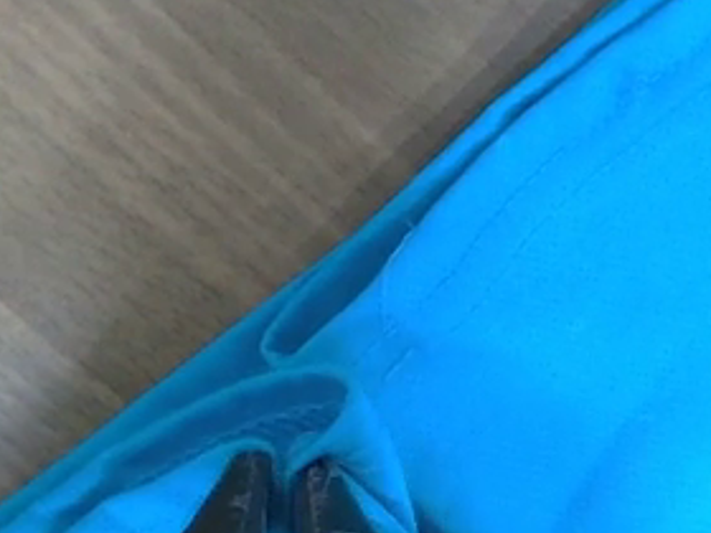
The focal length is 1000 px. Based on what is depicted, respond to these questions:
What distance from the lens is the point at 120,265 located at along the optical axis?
17.6 centimetres

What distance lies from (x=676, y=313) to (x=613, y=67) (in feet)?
0.154

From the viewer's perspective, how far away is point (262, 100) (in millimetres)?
179

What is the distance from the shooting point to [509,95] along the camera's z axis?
0.181m

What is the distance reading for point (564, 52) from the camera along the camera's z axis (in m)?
0.183

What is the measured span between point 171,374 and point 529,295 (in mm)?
67

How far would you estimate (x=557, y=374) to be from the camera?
18.8 cm

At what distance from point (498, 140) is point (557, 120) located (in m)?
0.011

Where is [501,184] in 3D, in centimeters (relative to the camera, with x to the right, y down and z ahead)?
(2.6, -1.5, 18.2)

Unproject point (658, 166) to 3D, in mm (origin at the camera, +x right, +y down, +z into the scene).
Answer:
(55, -18, 187)

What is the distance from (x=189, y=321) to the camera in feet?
0.586

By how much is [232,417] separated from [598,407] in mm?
70

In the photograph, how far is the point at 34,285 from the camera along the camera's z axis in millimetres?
174

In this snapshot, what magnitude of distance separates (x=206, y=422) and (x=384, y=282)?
4.0 cm

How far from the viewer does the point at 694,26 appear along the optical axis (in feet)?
0.610

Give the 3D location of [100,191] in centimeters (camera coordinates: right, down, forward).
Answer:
(-4.6, -1.3, 17.5)

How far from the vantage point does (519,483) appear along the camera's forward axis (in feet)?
0.619

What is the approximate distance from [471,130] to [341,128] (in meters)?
0.023
